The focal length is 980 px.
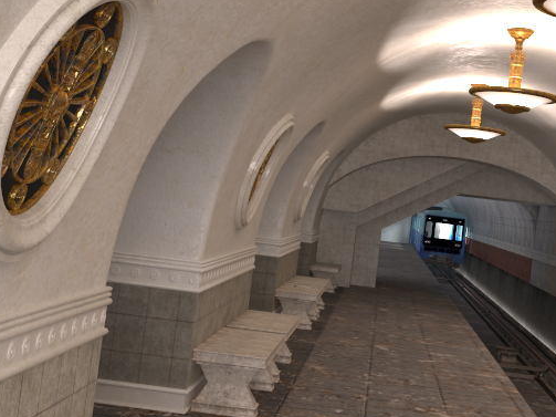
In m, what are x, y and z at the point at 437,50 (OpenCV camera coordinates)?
(1.96, -1.95, 11.89)

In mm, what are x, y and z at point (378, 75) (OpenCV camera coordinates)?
(1259, -1663, 12167)

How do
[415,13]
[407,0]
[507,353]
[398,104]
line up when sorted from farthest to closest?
[507,353]
[398,104]
[415,13]
[407,0]

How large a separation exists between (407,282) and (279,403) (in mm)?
17177

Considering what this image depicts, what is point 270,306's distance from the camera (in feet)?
46.2

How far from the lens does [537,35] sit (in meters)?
10.9

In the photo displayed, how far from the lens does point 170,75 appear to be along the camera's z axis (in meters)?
5.11

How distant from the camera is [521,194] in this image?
73.9ft

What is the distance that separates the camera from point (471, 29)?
35.3 ft

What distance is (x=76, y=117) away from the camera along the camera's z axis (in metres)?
4.04

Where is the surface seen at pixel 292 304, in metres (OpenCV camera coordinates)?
(0.21, 1.37, 14.16)

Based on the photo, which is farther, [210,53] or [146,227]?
[146,227]

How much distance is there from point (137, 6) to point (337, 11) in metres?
3.76

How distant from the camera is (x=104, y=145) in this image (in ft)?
14.1

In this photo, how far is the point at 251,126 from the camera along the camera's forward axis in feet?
26.8

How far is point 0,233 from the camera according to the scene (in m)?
3.51

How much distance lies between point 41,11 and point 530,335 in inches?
948

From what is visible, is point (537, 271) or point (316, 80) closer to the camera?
point (316, 80)

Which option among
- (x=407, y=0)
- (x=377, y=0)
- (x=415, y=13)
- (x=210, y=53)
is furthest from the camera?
(x=415, y=13)

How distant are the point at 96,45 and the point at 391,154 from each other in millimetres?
16852

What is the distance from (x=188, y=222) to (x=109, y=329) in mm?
1067

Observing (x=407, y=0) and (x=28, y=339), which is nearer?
(x=28, y=339)

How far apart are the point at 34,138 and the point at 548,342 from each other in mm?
21253
